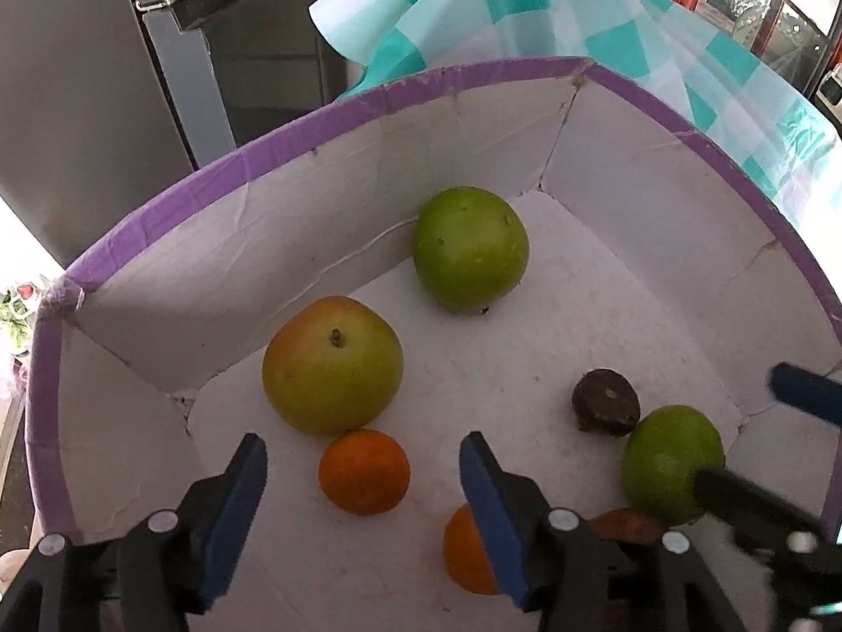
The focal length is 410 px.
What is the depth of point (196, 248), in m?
0.138
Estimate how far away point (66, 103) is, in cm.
35.6
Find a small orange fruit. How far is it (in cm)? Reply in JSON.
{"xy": [364, 471], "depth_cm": 15.9}
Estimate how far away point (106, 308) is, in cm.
12.3
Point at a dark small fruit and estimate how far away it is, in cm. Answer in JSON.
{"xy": [605, 403], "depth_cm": 17.6}
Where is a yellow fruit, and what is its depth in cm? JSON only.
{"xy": [331, 370], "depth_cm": 15.4}
